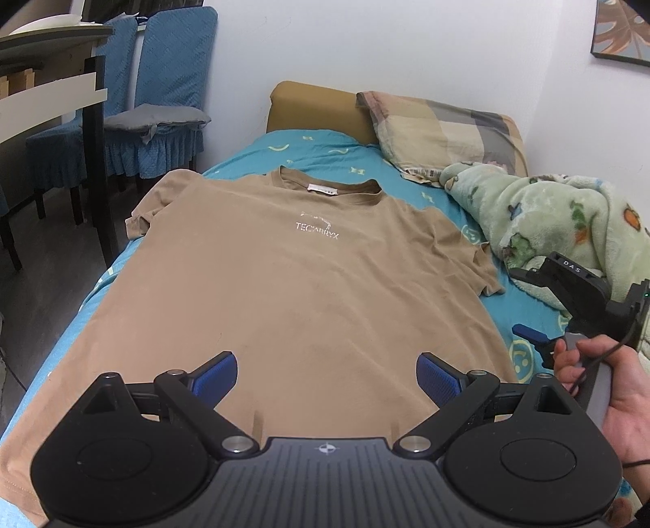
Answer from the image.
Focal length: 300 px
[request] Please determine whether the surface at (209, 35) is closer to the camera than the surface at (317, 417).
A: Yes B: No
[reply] B: No
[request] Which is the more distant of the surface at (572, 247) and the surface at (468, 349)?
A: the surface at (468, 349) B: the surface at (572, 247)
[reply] B: the surface at (572, 247)
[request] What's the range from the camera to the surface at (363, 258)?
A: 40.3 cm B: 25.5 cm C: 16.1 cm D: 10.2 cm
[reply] A: 40.3 cm
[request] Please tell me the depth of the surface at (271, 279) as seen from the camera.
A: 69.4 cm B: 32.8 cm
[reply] B: 32.8 cm
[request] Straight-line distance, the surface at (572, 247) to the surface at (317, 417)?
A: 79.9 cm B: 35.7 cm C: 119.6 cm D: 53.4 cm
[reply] D: 53.4 cm
